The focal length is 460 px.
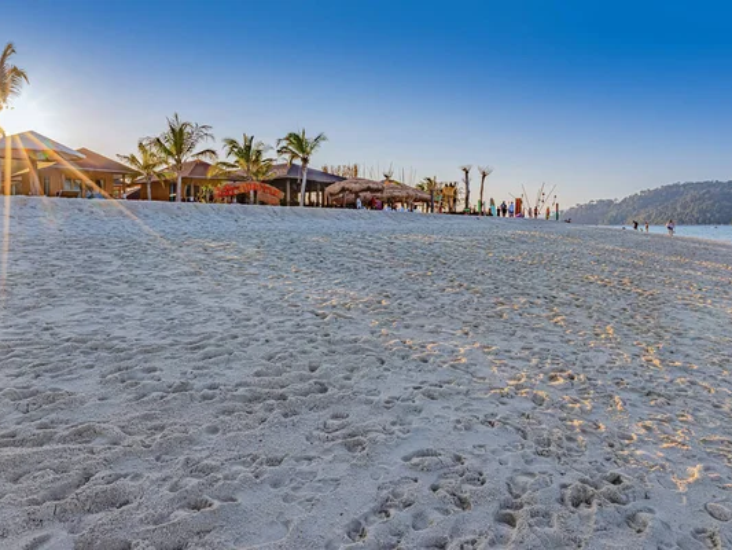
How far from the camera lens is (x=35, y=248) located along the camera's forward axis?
9645 mm

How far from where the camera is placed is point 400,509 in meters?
2.67

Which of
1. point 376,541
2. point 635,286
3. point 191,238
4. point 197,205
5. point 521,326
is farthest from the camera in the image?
point 197,205

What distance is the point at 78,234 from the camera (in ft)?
38.5

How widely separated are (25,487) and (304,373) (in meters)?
2.26

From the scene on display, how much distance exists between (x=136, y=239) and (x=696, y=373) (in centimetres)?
1161

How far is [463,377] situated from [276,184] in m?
34.1

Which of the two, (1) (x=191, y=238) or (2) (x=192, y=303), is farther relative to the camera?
(1) (x=191, y=238)

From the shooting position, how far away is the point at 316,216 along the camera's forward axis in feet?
72.8

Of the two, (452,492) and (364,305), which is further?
(364,305)

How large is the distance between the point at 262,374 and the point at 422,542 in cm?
237

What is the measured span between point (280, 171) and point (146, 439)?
113 feet

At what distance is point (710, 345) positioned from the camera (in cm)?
598

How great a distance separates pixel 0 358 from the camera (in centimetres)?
445

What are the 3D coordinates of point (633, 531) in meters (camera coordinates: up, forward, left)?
(-1.45, 2.58, -1.52)

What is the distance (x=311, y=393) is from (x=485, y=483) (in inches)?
66.4

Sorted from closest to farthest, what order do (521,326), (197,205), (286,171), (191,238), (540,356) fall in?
(540,356) < (521,326) < (191,238) < (197,205) < (286,171)

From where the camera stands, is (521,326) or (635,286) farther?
(635,286)

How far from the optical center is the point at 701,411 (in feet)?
13.5

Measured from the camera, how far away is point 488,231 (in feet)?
67.3

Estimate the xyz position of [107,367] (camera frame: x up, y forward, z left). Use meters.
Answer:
(-0.87, 4.34, 2.42)

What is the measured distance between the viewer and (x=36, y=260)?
861 centimetres

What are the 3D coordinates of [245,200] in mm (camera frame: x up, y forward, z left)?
(5242, 32299, 8457)
